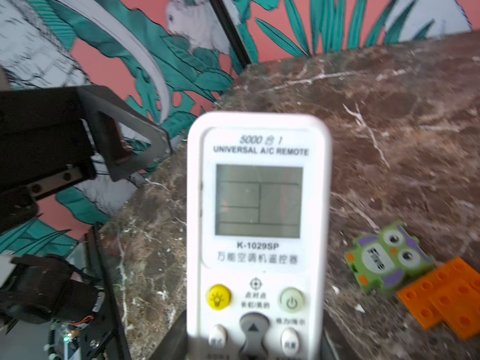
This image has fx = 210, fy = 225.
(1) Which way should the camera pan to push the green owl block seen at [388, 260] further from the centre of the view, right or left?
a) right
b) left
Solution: b)
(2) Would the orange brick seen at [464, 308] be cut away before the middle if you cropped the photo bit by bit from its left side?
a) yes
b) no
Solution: b)
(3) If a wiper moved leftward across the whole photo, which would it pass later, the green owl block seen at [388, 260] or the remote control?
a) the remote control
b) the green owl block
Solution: a)
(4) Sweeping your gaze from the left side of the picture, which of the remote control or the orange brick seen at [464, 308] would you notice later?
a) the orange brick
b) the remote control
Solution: a)
